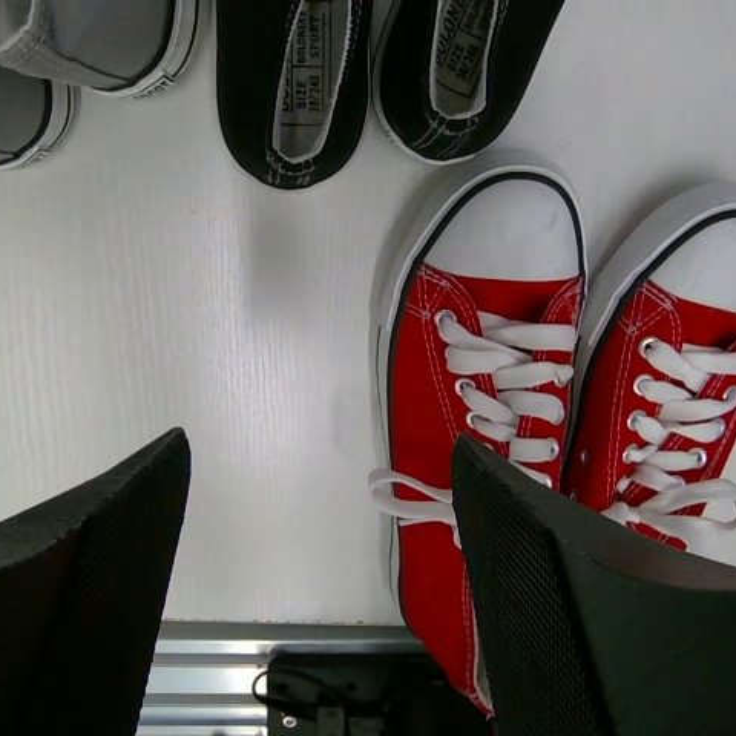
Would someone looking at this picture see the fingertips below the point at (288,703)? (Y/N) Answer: N.
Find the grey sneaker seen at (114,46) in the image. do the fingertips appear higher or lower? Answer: In the image, the fingertips appear lower than the grey sneaker seen at (114,46).
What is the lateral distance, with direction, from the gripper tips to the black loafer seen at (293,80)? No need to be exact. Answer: Roughly 0.01 metres left for the black loafer seen at (293,80).
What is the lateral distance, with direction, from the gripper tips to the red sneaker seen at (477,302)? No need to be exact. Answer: Roughly 0.07 metres right for the red sneaker seen at (477,302).
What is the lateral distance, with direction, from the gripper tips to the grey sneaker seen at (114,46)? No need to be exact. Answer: Roughly 0.08 metres left for the grey sneaker seen at (114,46).
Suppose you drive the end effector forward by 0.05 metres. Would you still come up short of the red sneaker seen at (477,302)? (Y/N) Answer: Y
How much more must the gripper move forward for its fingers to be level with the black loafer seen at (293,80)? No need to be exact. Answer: Estimated 0.13 metres.
